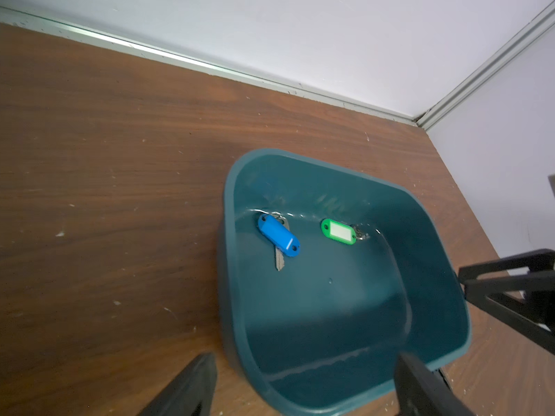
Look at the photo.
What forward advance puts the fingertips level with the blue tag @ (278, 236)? Around 0.128 meters to go.
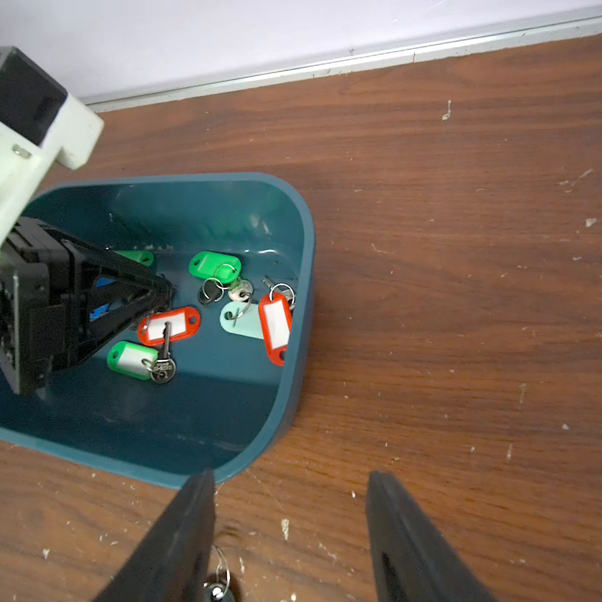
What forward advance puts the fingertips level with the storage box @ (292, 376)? Around 0.068 meters to go.
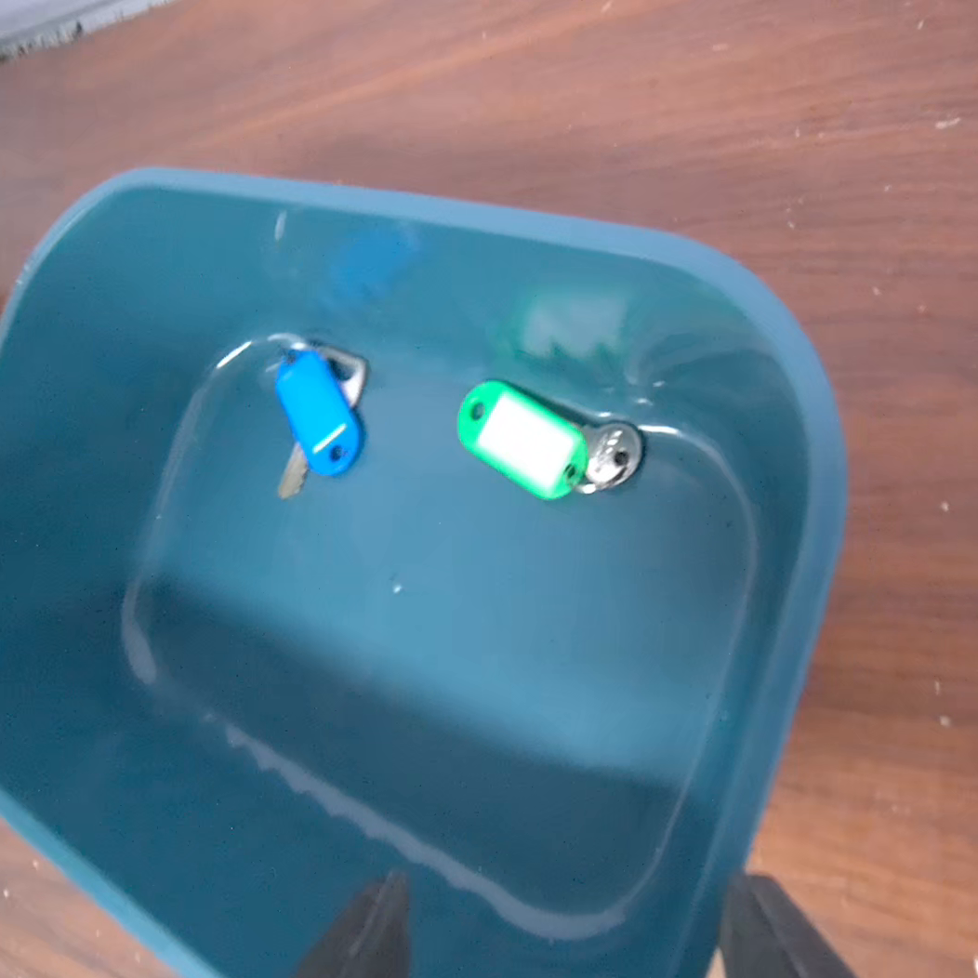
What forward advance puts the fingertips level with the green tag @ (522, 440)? Around 0.117 meters to go.
